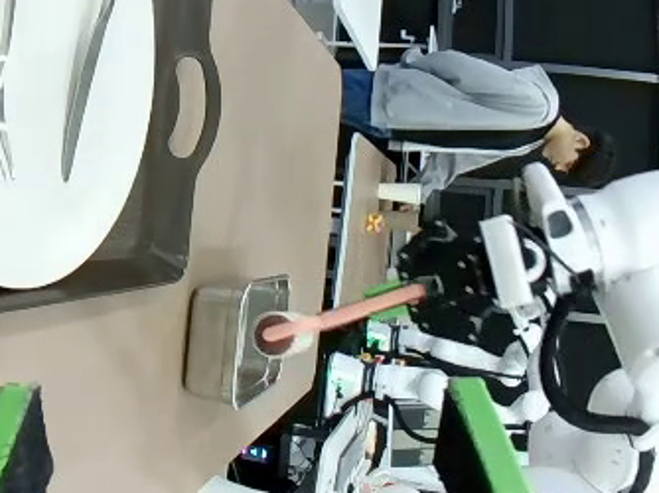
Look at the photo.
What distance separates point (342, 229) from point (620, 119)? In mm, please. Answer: 2750 millimeters
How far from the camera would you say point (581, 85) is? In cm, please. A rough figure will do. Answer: Somewhere near 427 centimeters.
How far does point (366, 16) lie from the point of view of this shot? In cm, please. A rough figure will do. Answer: Roughly 156 centimeters from the viewpoint.
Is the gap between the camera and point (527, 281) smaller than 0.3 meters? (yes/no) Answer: no
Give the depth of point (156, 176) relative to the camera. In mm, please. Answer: It's about 548 millimeters away.
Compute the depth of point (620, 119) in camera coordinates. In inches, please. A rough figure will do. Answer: That's 166 inches.
